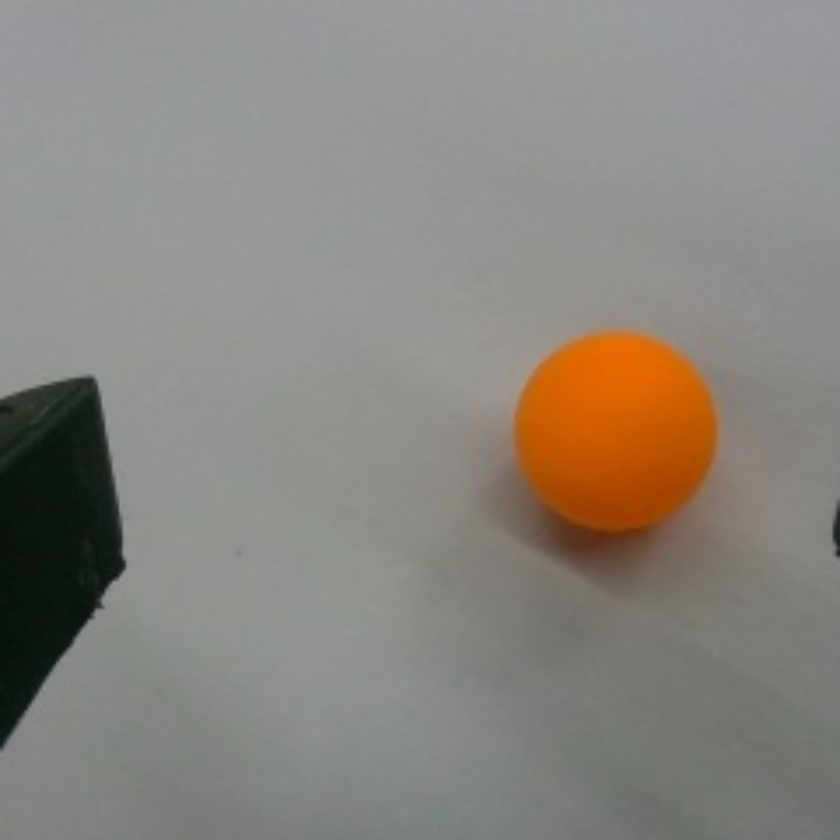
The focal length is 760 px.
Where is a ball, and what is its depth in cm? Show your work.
Position in the image: (617, 432)
Opposite edges: (617, 330), (617, 533)
Size in the image = 533 - 330 = 203 px
True size ≈ 4.0 cm
Distance from the camera = focal length · true size / size in the image = 760 · 4.0 / 203 = 15.0 cm
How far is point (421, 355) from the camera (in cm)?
19.6
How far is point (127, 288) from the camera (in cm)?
22.6
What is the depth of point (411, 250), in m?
0.213
